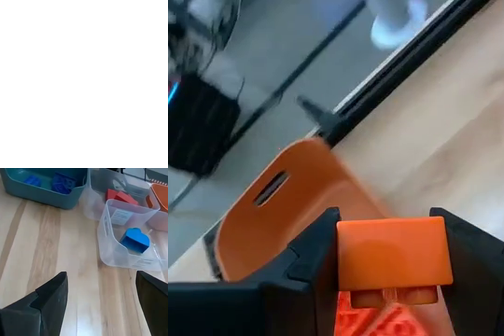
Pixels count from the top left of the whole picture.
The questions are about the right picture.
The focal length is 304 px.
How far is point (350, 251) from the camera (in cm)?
8.4
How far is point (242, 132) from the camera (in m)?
1.87
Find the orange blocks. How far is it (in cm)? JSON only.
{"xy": [394, 255], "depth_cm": 8.4}
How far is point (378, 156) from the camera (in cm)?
32.9
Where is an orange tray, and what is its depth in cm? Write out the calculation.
Location: (275, 210)
Edges: (217, 231), (350, 175)
Apparent span = sqrt((350 - 217)^2 + (231 - 175)^2) = 144 px
Physical span: about 13.9 cm
Distance = focal length * physical span / apparent span = 304 * 13.9 / 144 = 29.3 cm
